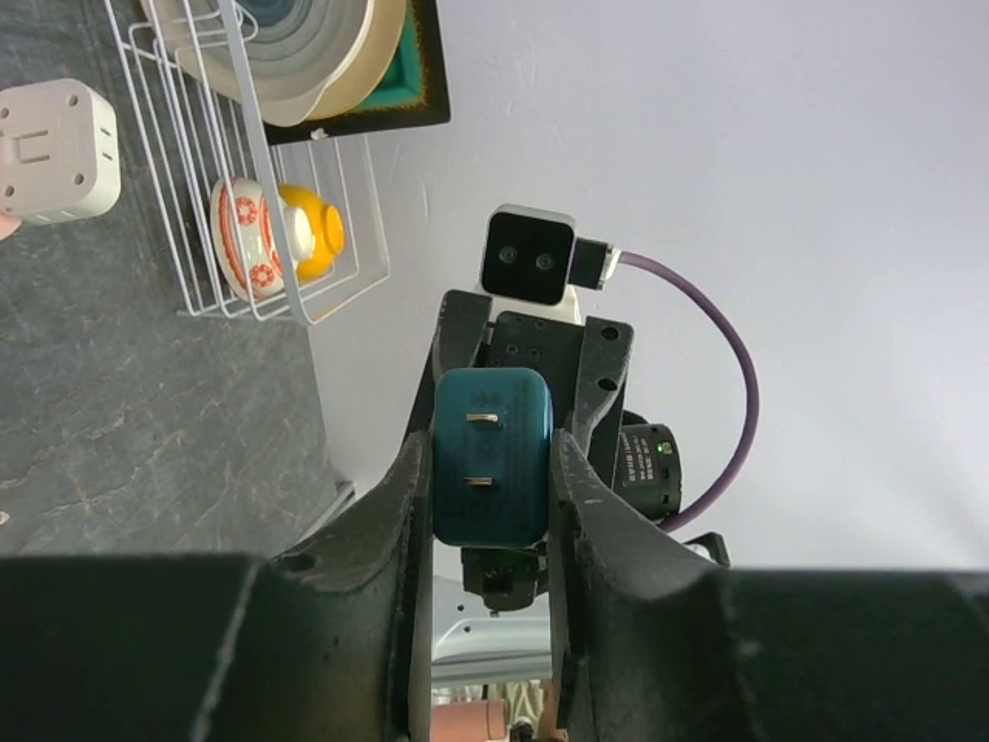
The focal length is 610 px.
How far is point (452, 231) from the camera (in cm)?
79.0
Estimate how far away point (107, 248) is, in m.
0.412
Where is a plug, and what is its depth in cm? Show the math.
Pixel: (59, 153)
Opposite edges: (60, 79), (60, 221)
Size in pixels = 221 − 79 = 142 px
Physical size ≈ 6.9 cm
Distance from the camera = focal length × physical size ÷ size in pixels = 610 × 6.9 ÷ 142 = 29.6 cm
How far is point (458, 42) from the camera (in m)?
0.757
